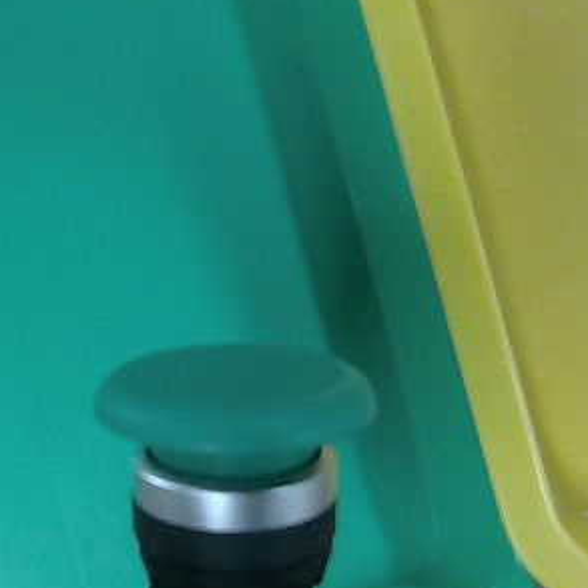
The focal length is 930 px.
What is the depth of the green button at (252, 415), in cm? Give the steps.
Real size ≈ 4.0 cm
Edge pixels: (97, 415), (372, 415)
Size in the image = 372 − 97 = 275 px
Depth = focal length × real size ÷ size in the image = 930 × 4.0 ÷ 275 = 13.5 cm
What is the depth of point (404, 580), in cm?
27.3
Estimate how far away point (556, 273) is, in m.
0.277
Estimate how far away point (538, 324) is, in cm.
27.6
